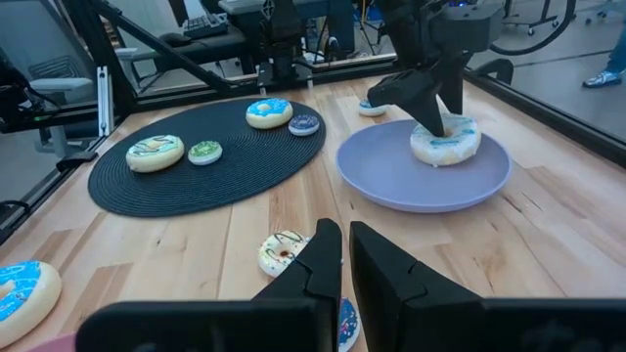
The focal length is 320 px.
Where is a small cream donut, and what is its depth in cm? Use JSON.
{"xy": [440, 151], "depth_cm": 37.2}
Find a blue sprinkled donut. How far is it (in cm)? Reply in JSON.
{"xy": [270, 111], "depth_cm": 54.5}
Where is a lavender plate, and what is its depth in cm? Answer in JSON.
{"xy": [409, 186], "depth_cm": 36.3}
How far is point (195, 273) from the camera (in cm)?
29.7
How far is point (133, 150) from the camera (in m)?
0.477
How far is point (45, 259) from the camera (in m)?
0.335
